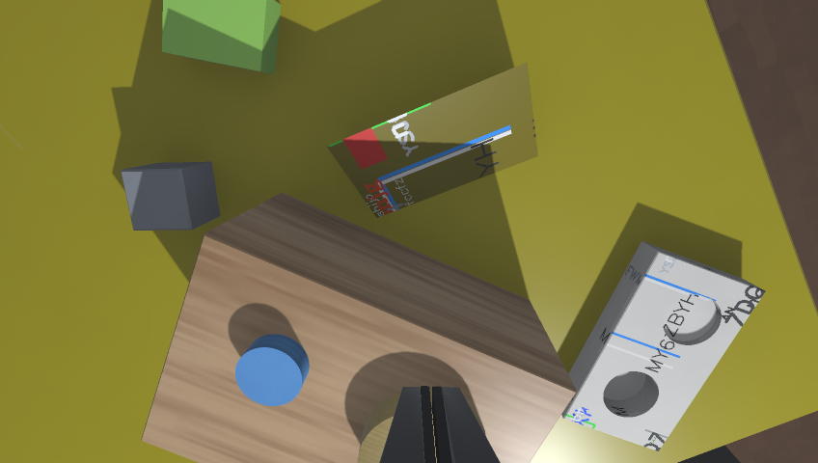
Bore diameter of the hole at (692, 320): 2.8 centimeters
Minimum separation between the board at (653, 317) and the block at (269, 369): 4.0 centimeters
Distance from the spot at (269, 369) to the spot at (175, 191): 9.9 centimeters
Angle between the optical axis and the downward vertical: 16 deg
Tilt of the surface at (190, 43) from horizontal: 0 deg
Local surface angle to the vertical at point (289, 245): 0 deg
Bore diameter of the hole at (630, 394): 2.9 centimeters
